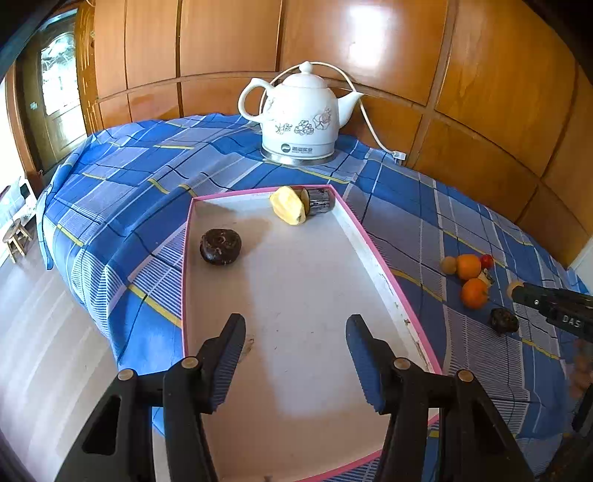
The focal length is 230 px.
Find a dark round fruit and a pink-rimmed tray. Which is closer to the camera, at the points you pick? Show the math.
Dark round fruit: pixel (219, 245), depth ≈ 21.8 cm
Pink-rimmed tray: pixel (295, 417), depth ≈ 14.3 cm
Comparison: 14.3 < 21.8
Closer: pink-rimmed tray
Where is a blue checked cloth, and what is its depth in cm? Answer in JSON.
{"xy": [112, 210], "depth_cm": 28.2}
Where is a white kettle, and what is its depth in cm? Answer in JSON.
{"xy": [301, 118], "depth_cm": 33.3}
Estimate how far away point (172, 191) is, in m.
0.29
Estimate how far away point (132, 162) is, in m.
0.40
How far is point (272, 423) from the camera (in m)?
0.14
